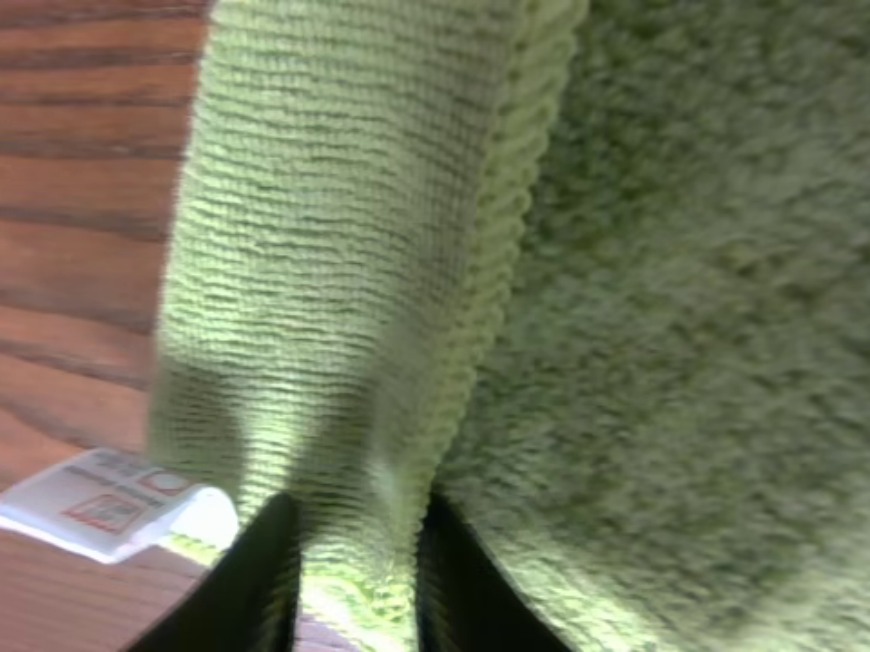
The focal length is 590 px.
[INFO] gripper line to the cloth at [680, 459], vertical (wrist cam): Up by 2 cm
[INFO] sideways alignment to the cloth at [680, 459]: Right by 5 cm
